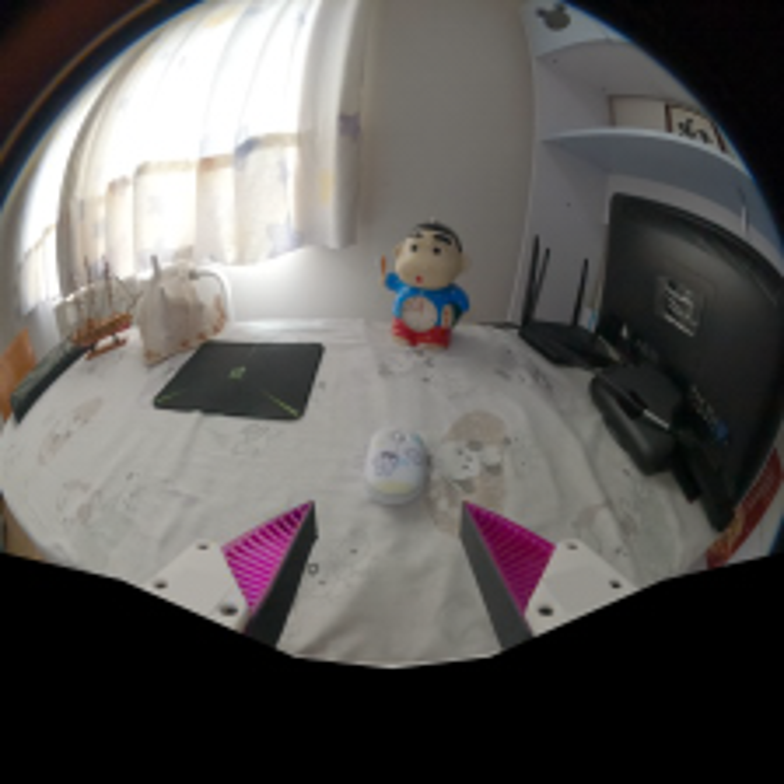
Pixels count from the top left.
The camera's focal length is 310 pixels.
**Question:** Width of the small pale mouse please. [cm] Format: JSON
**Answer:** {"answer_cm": 5.9}

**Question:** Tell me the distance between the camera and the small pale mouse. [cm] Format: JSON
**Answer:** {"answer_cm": 29.6}

